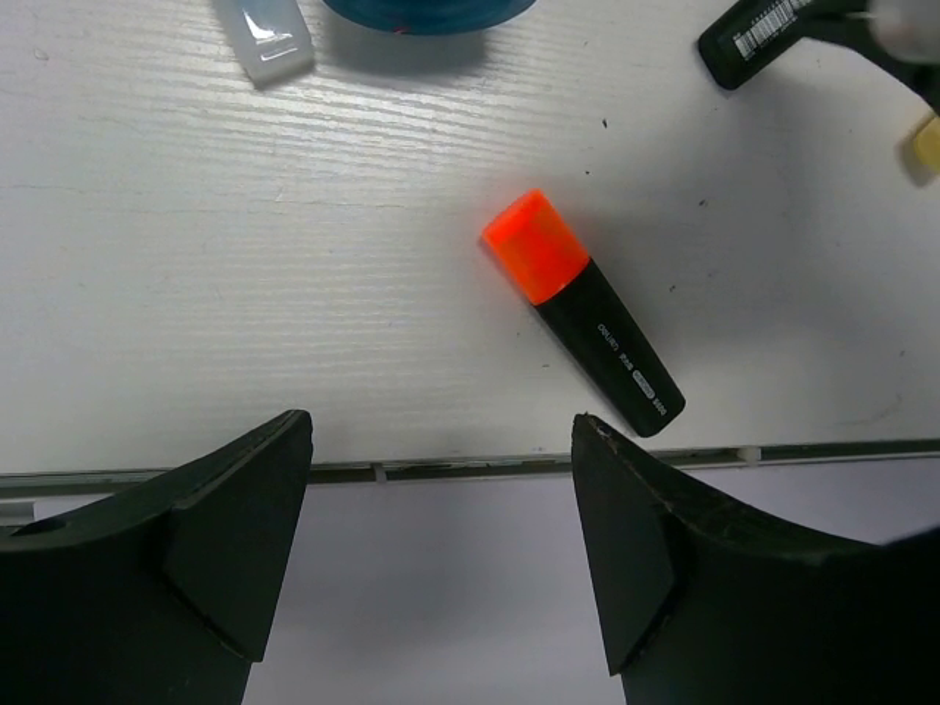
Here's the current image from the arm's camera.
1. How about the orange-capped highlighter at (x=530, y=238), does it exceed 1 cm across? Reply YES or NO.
YES.
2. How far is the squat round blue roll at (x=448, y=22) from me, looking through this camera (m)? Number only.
0.180
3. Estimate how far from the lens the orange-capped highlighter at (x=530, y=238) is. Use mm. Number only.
201
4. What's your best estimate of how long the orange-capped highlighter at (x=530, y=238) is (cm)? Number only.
10.4
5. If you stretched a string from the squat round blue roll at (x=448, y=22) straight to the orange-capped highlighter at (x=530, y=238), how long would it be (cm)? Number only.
7.3
